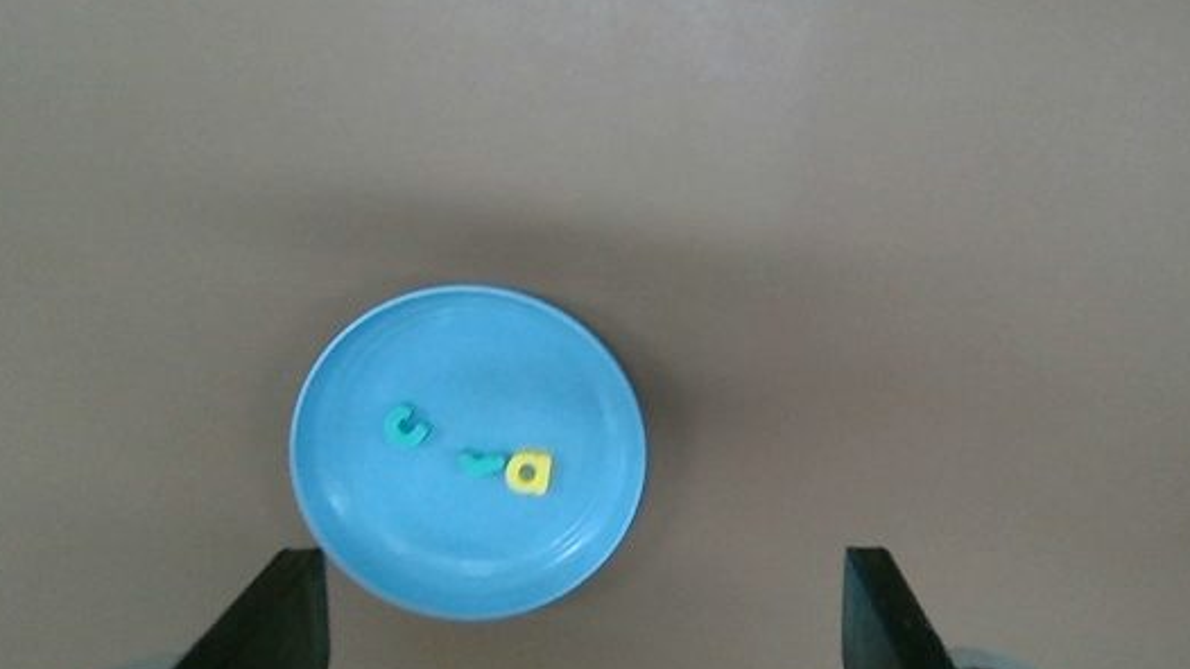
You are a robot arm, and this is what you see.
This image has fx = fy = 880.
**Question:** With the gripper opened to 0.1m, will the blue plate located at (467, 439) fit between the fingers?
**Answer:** no

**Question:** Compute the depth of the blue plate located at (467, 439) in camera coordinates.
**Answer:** approx. 20.2in

